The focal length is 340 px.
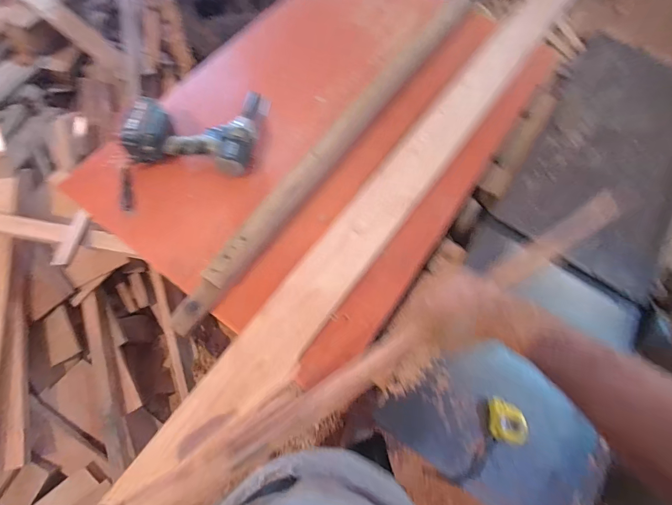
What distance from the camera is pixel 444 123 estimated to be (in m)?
0.765

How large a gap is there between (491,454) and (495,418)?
6.2 centimetres

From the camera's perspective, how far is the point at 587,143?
919 millimetres

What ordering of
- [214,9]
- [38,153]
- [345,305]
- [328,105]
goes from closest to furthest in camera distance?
1. [345,305]
2. [328,105]
3. [38,153]
4. [214,9]

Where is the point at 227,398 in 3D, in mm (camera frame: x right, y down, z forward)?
(-176, 233, 540)

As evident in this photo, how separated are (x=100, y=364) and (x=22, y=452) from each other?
11.86 inches

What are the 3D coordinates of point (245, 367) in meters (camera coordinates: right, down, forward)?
(-0.152, 0.189, 0.558)

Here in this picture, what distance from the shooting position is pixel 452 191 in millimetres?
733

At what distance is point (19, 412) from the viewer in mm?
981

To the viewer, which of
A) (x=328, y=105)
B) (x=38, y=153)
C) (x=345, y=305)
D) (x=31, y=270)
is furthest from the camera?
(x=38, y=153)

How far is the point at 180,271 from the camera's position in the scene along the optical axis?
0.639 metres

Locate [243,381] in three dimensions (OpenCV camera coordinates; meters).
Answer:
(-0.152, 0.209, 0.550)

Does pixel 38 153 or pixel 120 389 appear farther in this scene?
pixel 38 153

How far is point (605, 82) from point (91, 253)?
164.0 centimetres

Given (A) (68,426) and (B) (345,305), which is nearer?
(B) (345,305)

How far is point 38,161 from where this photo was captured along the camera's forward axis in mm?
1263

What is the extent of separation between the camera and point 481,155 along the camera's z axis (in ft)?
2.553

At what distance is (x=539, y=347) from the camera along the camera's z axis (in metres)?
0.372

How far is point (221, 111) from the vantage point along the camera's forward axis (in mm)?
736

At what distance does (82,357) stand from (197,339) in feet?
1.229

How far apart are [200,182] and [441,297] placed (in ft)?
1.724

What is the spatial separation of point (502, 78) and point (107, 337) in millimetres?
1424

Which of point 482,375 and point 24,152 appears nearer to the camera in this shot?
point 482,375
